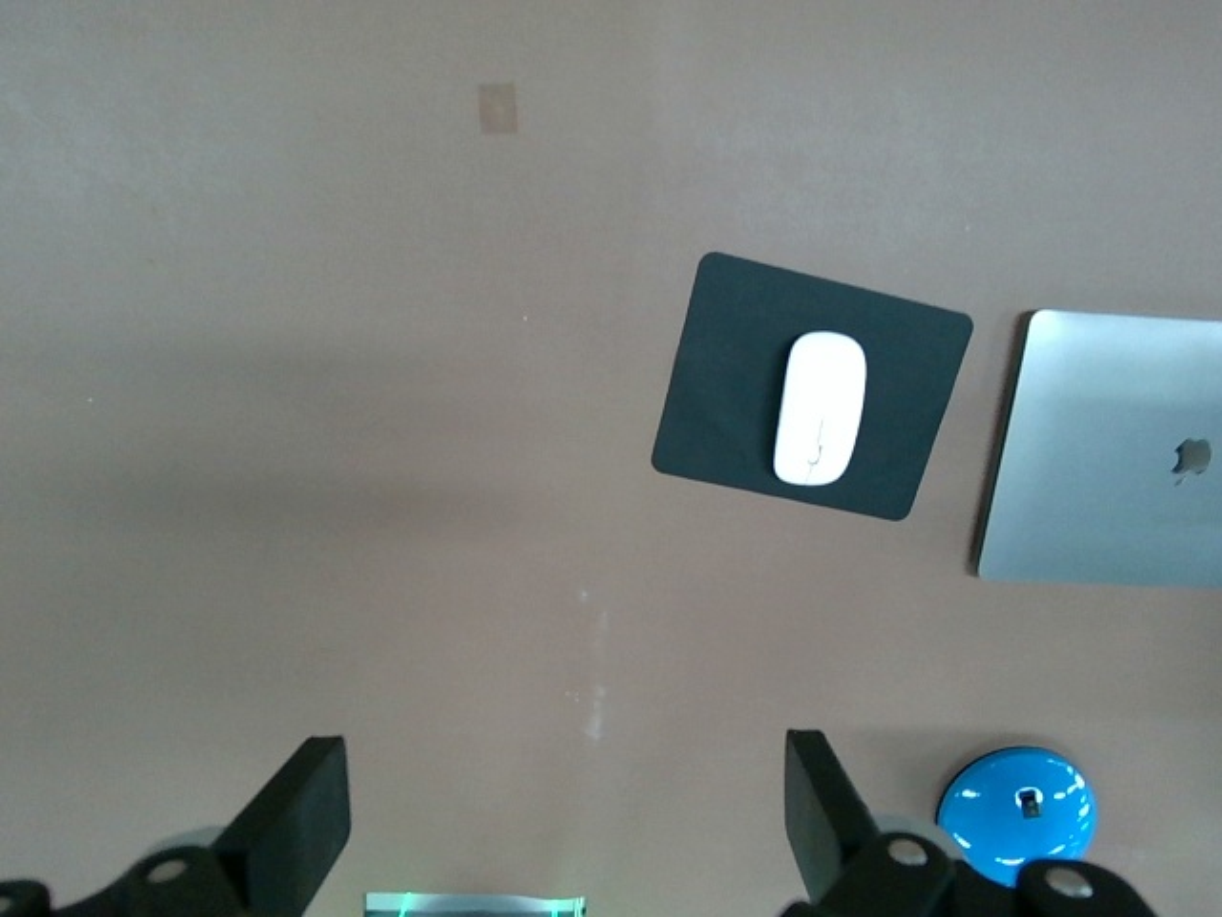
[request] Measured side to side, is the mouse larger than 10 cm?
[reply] No
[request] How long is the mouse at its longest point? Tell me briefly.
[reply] Approximately 11.1 cm.
